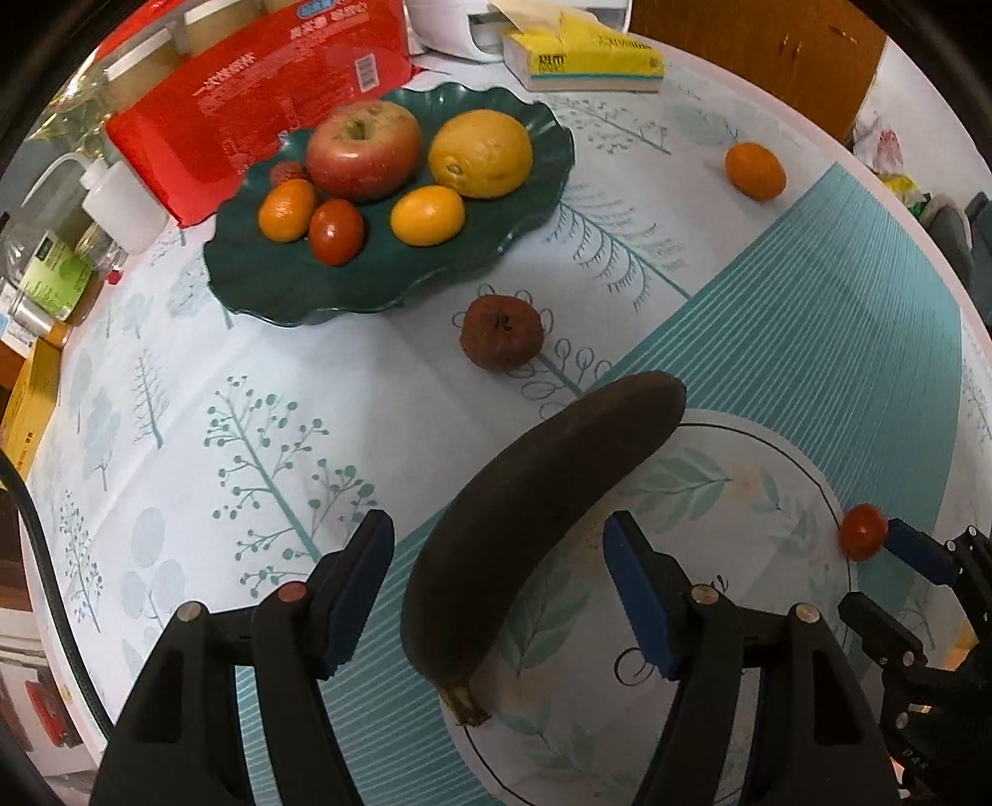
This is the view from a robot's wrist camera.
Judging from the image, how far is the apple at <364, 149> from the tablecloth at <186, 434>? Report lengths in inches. 7.1
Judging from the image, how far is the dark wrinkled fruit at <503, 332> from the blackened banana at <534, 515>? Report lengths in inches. 2.6
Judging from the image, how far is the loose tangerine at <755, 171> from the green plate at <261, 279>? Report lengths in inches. 12.3
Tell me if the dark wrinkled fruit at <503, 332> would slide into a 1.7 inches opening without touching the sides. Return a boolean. true
